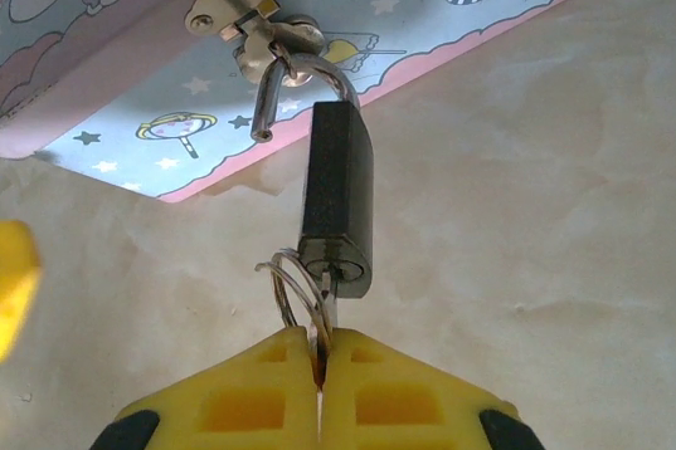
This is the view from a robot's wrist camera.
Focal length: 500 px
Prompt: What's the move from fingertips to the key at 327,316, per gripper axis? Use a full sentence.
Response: In the end effector's own frame, reaching the key at 327,316 takes a move of 0.1 in right, 0.4 in up and 0.0 in forward.

